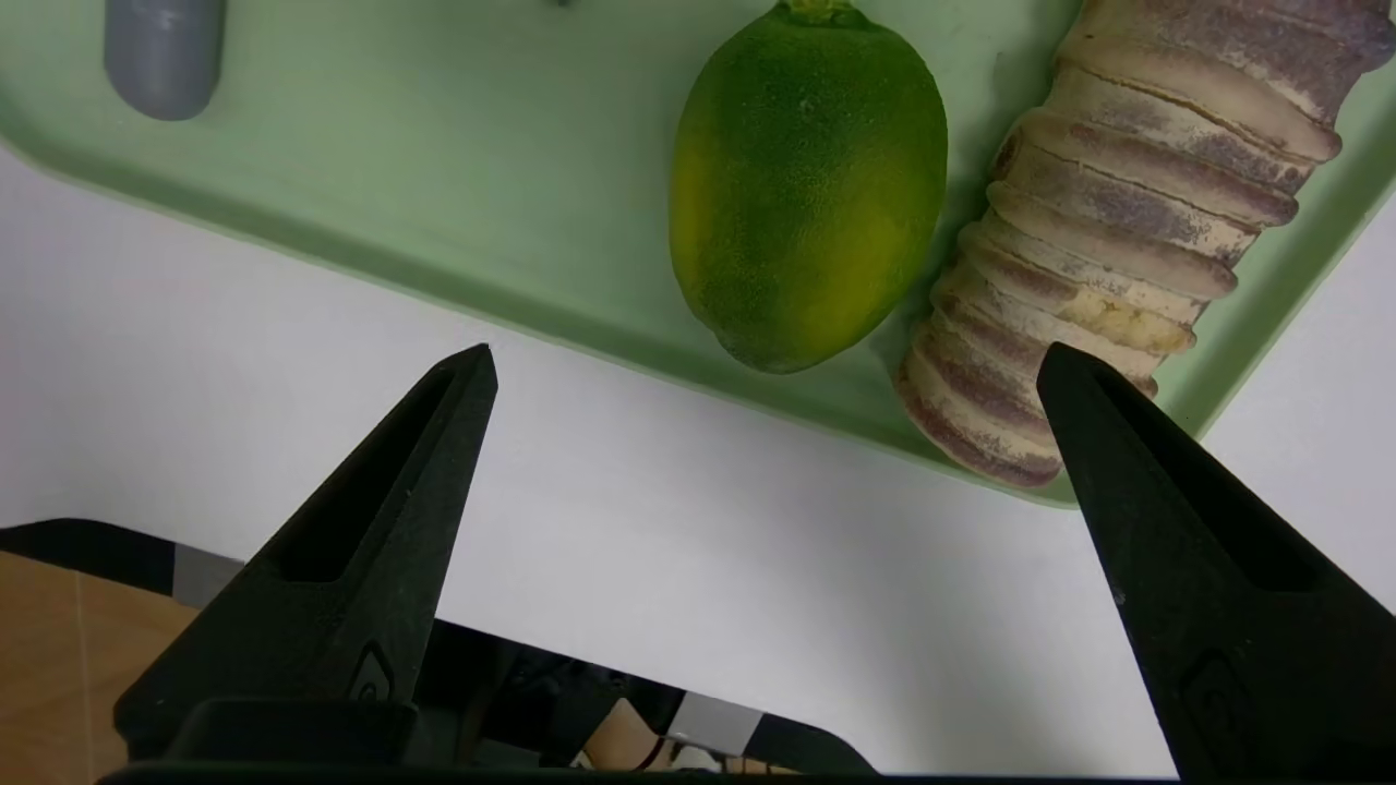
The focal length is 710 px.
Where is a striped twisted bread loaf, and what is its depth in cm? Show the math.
Position in the image: (1170, 148)
Endpoints: (1009, 136), (1233, 264)
Apparent size = √((1233 − 1009)² + (264 − 136)²) = 258 px
Actual size ≈ 6.2 cm
Distance from the camera = focal length × actual size / apparent size = 710 × 6.2 / 258 = 17.1 cm
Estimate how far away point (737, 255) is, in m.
0.155
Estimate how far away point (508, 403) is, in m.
0.241
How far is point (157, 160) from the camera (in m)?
0.209
